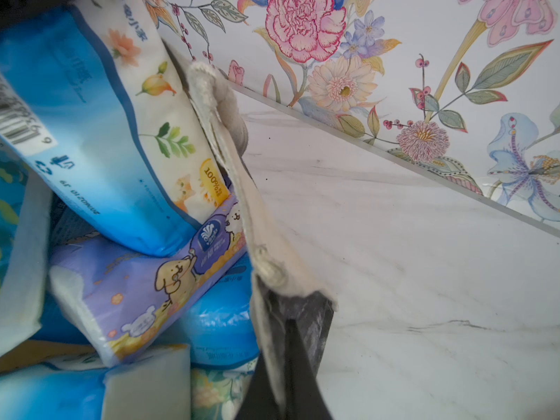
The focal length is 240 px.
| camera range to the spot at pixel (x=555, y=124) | 34.1 centimetres. |
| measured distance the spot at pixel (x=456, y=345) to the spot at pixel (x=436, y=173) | 30.3 centimetres. |
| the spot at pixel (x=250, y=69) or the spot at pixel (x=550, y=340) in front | The spot at pixel (x=550, y=340). |
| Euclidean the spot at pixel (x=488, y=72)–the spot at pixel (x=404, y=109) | 12.3 centimetres. |
